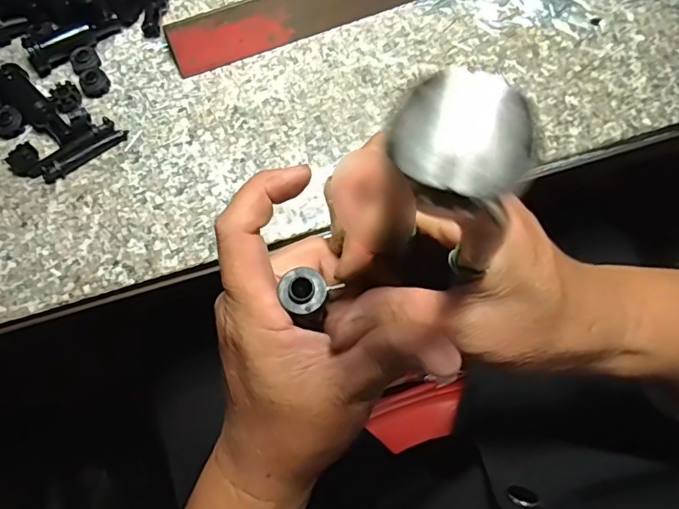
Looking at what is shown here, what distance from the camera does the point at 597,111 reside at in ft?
1.20

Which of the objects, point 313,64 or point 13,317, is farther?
point 313,64

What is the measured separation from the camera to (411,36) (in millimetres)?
379

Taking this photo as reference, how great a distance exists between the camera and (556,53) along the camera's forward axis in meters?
0.38

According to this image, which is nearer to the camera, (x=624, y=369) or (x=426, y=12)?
(x=624, y=369)

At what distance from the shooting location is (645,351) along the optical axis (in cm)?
22.6

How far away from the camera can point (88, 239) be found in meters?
0.32

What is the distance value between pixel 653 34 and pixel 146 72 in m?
0.37

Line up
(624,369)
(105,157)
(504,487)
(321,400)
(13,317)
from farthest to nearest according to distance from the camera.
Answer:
(105,157), (13,317), (504,487), (624,369), (321,400)

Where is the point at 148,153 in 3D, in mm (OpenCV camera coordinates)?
(-128, -68, 338)

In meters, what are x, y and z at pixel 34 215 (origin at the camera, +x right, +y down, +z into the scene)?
(-0.196, -0.025, 0.320)

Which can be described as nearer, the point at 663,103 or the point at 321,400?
the point at 321,400

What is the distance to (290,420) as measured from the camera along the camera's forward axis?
20.2 centimetres

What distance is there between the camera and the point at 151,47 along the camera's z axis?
364 millimetres

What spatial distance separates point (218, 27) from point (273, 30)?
0.128 ft

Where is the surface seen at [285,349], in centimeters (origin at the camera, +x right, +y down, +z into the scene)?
(-2.1, 3.5, 19.6)

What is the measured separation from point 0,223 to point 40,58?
121 millimetres

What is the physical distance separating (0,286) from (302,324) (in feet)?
0.71

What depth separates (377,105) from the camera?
359mm

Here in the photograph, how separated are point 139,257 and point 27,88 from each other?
14.5 centimetres

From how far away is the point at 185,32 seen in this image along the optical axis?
1.127 feet

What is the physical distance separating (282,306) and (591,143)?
0.27 m

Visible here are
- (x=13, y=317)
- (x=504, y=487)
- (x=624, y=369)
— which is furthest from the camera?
(x=13, y=317)
